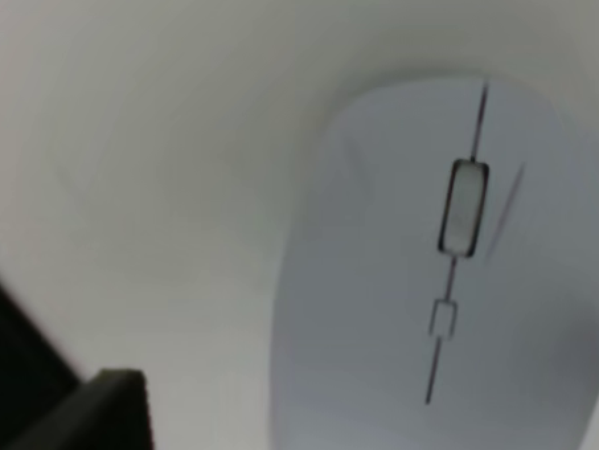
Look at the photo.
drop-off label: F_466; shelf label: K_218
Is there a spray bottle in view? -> No, there is no spray bottle in view.
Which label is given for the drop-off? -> F_466
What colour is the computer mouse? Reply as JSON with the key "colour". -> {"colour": "white"}
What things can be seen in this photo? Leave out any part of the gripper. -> a computer mouse on a pale surface
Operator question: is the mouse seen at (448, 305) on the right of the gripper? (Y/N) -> Y
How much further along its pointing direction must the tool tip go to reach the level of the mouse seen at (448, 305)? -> 3.8 cm
